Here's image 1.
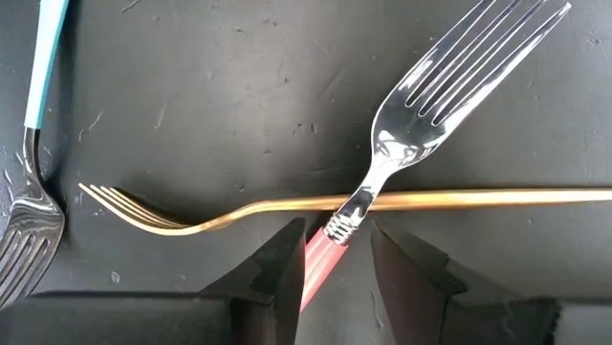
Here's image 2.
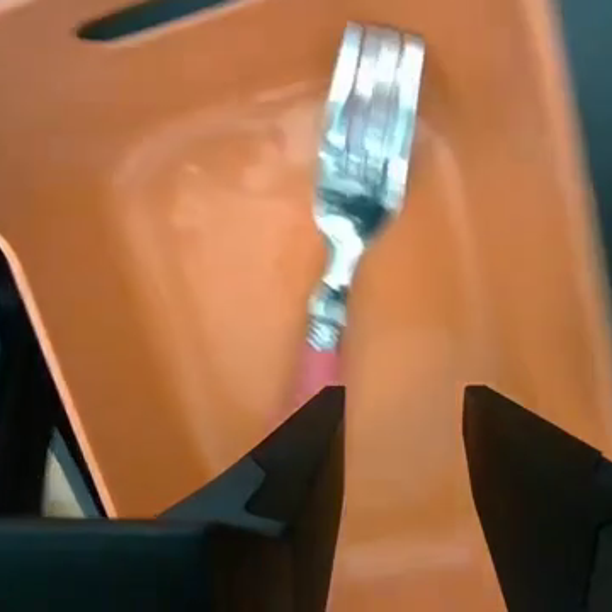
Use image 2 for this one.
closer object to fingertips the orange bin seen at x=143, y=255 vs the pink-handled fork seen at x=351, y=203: The pink-handled fork
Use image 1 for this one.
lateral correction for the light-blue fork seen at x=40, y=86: Left by 11.5 centimeters
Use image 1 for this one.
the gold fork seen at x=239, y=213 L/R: Left
